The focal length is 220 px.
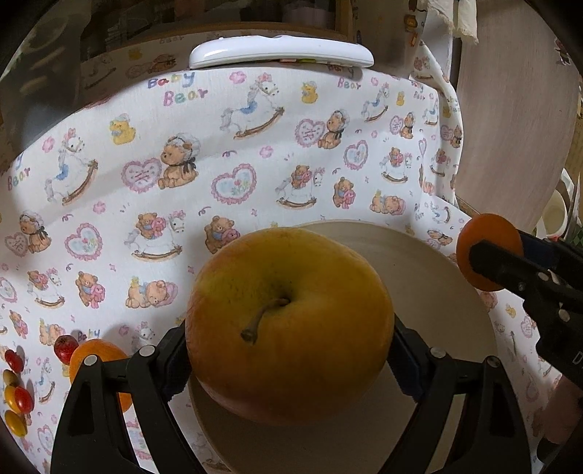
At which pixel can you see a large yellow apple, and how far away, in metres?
(290, 325), 0.064 metres

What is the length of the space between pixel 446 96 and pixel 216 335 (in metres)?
0.370

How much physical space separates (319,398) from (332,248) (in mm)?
55

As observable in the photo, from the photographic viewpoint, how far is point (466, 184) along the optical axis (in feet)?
0.864

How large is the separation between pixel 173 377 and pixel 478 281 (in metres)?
0.162

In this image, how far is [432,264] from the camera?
152 mm

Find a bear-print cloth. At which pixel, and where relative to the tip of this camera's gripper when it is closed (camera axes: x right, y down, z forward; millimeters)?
(255,164), offset (-26, -95, 32)

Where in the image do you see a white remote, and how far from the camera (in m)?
(281, 55), 0.109 m

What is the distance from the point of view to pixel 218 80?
0.349ft

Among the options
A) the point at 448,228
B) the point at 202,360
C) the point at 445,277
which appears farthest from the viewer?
the point at 448,228

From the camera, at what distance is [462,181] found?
0.879ft

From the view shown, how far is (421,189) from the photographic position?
260mm

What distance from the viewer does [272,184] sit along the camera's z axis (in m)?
0.181

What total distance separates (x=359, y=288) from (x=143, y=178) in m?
0.143

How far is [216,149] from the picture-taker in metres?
0.138

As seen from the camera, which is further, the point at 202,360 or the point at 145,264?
the point at 145,264

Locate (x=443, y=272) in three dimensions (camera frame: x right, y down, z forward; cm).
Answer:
(12.0, 2.3, 14.5)

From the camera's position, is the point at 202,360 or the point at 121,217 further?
the point at 121,217

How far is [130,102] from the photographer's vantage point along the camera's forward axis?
86mm

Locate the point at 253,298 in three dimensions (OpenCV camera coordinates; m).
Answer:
(-0.012, 0.018, 0.071)

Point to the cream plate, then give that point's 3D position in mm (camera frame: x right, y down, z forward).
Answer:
[430, 277], at (111, 27, 151)

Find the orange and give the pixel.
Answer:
[488, 226]
